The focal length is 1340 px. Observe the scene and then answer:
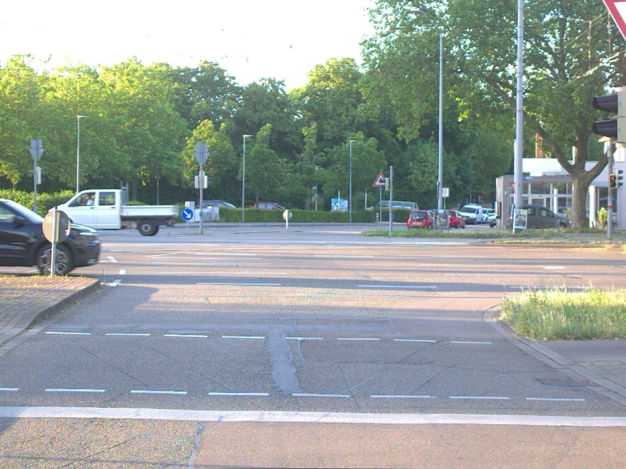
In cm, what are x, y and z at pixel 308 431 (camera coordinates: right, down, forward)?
(-3, 140, 957)

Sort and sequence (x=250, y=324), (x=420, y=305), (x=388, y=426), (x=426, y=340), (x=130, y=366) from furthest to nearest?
1. (x=420, y=305)
2. (x=250, y=324)
3. (x=426, y=340)
4. (x=130, y=366)
5. (x=388, y=426)

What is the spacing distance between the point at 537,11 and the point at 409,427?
191 ft

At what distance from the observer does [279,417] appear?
400 inches

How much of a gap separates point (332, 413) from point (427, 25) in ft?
204

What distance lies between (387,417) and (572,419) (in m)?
1.49

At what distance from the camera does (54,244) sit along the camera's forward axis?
85.6ft

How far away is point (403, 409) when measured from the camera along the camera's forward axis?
10.9 metres

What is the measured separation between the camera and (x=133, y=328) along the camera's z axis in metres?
16.6

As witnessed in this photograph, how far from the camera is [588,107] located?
2467 inches

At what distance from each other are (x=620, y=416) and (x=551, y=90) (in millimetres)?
53111

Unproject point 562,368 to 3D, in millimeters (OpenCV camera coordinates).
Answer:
(2603, 1396, 14046)

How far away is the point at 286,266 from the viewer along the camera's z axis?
1191 inches

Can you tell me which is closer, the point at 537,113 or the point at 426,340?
the point at 426,340

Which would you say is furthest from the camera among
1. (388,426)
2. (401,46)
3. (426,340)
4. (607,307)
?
(401,46)

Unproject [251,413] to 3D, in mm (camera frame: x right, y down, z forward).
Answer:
(-477, 1381, 10402)

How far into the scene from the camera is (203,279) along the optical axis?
26.1m

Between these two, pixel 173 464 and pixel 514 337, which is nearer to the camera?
pixel 173 464

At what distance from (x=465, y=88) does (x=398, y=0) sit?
712cm

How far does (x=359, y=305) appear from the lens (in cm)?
2094

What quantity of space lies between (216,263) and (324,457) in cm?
2242

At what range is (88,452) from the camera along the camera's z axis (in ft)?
28.0

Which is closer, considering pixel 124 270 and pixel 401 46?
pixel 124 270
